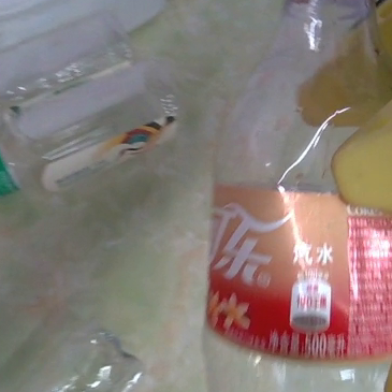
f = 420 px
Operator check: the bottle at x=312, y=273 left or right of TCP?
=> right
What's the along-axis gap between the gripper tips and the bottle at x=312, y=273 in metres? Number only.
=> 0.020
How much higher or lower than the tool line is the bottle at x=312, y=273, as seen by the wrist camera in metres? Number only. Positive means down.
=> -0.007
